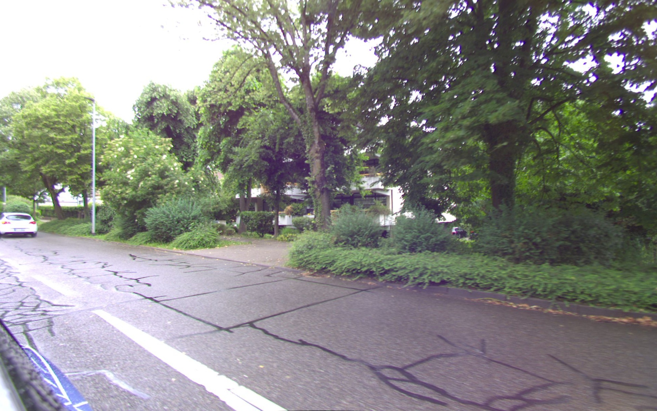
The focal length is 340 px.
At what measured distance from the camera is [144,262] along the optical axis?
10575 mm

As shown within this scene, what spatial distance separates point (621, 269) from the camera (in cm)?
656

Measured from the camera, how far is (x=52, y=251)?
1347cm

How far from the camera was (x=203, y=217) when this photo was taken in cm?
1741

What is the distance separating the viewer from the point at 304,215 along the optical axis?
33.5 meters

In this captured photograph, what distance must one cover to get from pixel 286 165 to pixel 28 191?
101 ft

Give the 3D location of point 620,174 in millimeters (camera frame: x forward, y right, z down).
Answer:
(13740, 11975, -1181)

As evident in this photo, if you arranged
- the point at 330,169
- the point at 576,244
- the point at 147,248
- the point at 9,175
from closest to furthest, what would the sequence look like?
the point at 576,244, the point at 330,169, the point at 147,248, the point at 9,175

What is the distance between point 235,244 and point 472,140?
1245cm

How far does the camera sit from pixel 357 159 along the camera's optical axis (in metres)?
19.4

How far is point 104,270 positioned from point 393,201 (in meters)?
22.0

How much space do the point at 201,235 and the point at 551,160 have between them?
1655 cm

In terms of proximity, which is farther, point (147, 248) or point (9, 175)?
point (9, 175)

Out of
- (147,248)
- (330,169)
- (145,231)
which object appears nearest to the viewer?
(330,169)

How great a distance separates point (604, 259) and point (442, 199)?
11.2m

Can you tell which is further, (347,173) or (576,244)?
(347,173)

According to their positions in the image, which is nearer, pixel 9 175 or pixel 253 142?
pixel 253 142

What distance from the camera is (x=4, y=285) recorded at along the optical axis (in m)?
7.02

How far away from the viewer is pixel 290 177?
17918 mm

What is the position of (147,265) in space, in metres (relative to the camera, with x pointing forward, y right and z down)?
(10.21, -5.24, 1.76)

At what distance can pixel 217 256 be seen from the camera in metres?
12.2

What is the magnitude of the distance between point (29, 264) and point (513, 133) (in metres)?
14.8

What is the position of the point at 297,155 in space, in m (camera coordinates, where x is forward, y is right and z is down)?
(19.02, -1.45, -2.66)
